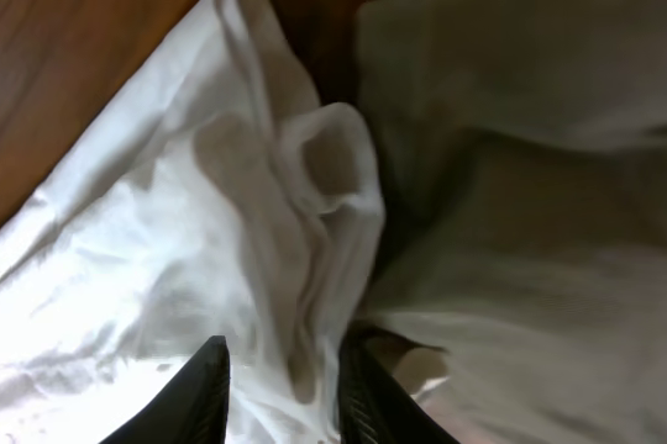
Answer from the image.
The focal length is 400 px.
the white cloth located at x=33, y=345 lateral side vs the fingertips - left
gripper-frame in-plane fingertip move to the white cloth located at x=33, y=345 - 0.13 m to the left and 0.07 m down
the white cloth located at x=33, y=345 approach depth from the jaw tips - 0.08 m
